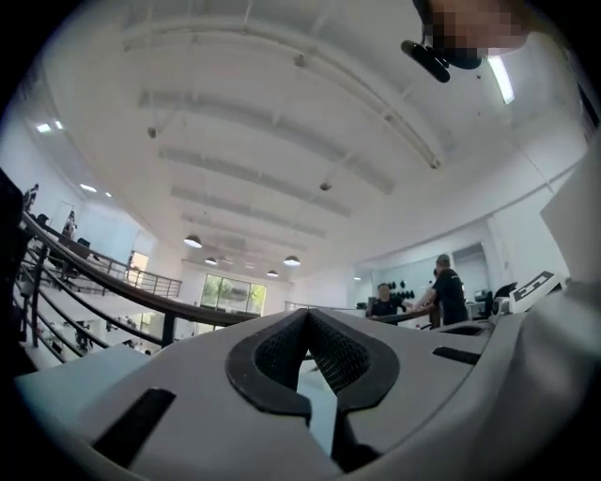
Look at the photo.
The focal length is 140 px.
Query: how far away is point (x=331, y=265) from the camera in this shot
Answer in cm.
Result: 465.7cm
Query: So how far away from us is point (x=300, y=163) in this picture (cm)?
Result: 271.3cm
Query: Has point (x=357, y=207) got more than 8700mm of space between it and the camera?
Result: No
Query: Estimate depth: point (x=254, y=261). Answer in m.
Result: 6.127m
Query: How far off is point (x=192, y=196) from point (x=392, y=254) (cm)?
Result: 560.2cm
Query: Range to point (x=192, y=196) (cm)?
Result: 340.6cm
